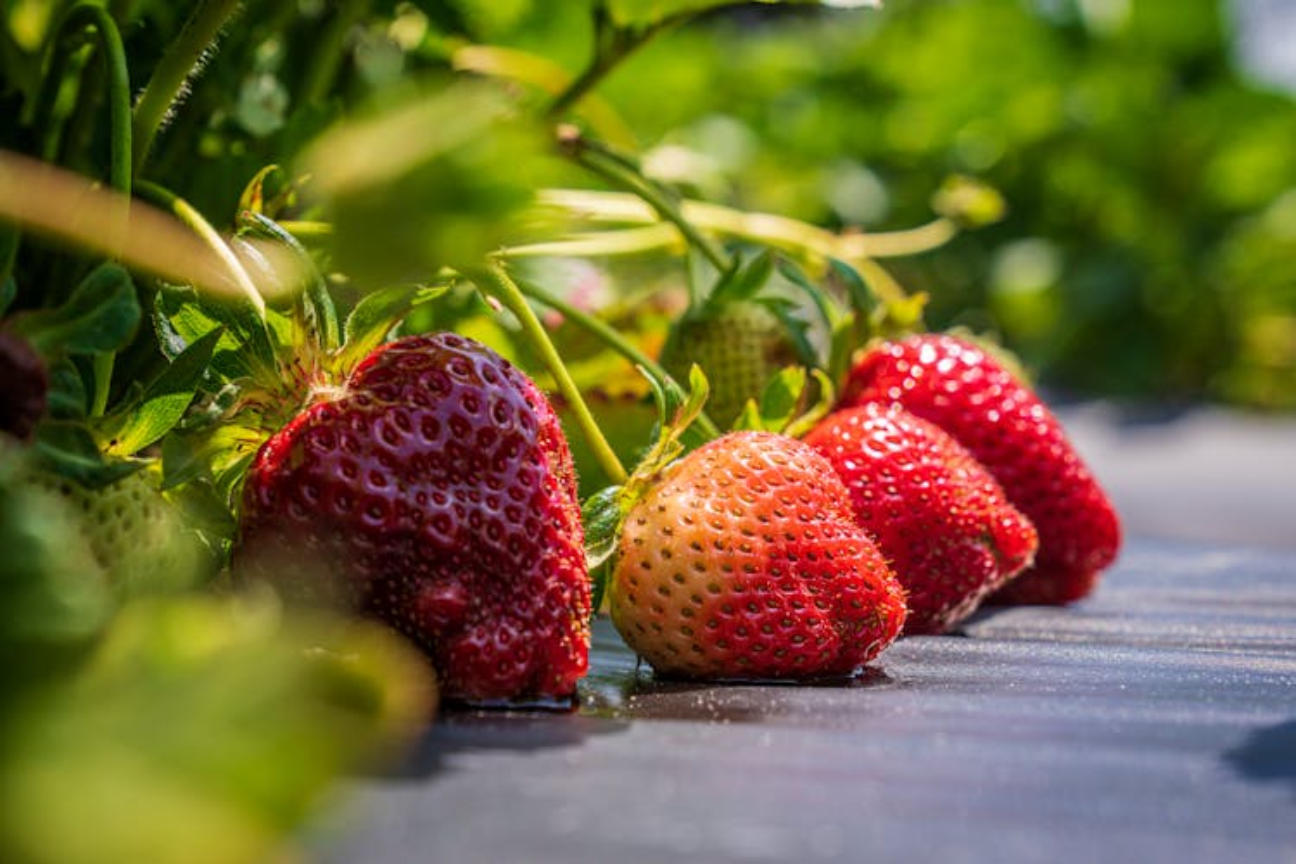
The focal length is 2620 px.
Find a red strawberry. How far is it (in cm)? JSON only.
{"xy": [436, 517], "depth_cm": 29.1}
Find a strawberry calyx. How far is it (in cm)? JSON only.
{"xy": [645, 470], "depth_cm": 33.1}
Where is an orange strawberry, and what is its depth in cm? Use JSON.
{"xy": [750, 567], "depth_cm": 32.0}
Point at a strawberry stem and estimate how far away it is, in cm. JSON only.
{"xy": [550, 360], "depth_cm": 32.5}
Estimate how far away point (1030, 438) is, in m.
0.40
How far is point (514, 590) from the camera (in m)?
0.29
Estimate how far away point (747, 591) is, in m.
0.32
